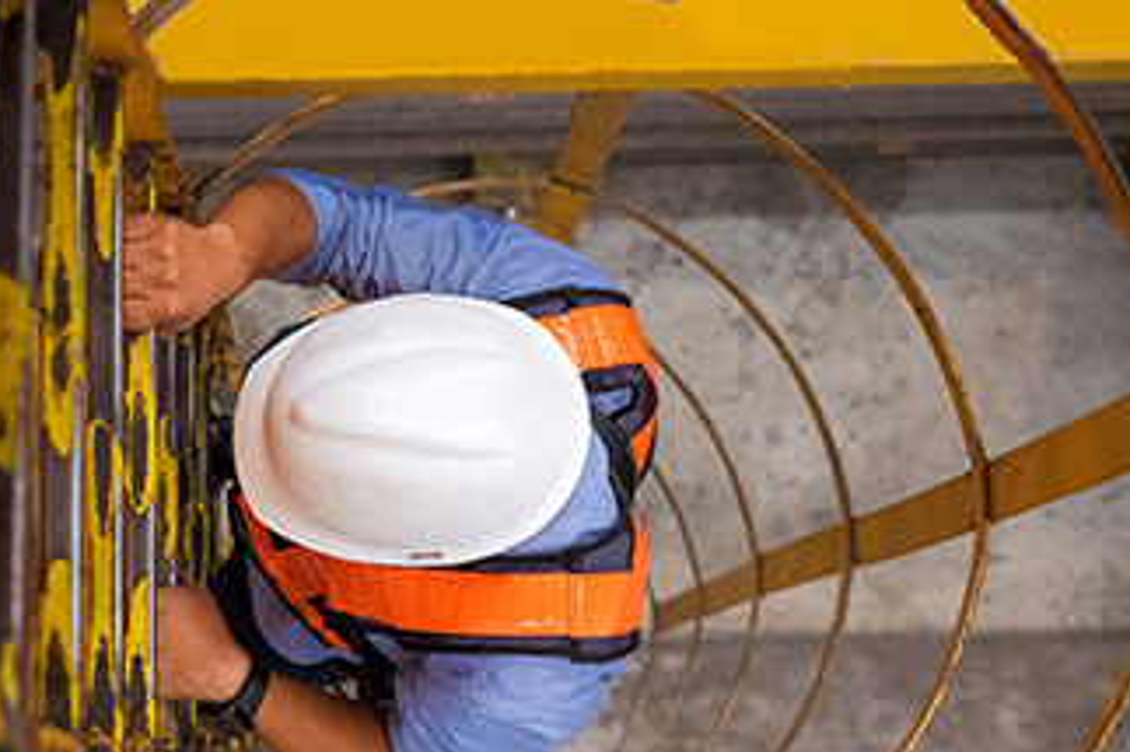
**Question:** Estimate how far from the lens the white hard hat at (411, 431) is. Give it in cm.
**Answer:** 126cm

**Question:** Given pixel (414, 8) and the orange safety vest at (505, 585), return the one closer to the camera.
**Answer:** the orange safety vest at (505, 585)

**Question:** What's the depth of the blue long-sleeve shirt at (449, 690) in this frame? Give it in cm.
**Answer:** 140cm

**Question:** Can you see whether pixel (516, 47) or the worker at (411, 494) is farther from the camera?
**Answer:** pixel (516, 47)

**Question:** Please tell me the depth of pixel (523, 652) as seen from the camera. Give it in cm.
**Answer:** 137cm

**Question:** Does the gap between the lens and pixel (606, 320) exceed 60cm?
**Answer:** yes

